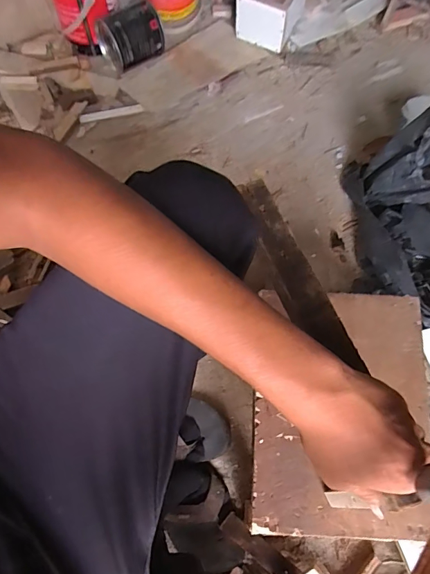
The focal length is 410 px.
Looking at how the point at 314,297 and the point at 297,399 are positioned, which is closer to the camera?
the point at 297,399

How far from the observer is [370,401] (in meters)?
0.275

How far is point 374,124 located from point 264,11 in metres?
0.360

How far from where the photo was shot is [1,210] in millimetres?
249

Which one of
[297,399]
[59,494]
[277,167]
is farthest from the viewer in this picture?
[277,167]

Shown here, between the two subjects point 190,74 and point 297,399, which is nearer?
point 297,399

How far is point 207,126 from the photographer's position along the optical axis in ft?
3.365

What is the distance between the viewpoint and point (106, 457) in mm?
359

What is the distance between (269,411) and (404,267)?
1.415ft

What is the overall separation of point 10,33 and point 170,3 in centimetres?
40.0

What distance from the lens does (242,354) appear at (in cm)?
26.6

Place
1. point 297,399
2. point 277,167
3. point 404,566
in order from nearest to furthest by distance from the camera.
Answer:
point 297,399 < point 404,566 < point 277,167

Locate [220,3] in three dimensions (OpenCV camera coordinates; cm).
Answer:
(1.5, -69.3, 118.9)

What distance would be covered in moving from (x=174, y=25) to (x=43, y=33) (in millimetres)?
325

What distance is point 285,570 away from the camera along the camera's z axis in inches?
22.17

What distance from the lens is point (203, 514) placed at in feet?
2.026

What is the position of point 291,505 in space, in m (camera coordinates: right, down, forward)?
(0.093, 0.266, 0.451)

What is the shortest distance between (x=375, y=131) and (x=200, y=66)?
44.9 cm

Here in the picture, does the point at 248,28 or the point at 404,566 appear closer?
the point at 404,566

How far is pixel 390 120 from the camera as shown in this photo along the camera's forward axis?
3.365 feet

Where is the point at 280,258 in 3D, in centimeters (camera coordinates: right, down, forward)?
(6.3, -2.1, 39.7)

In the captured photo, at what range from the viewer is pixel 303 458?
475 mm

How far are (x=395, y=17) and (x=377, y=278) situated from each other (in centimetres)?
75.5
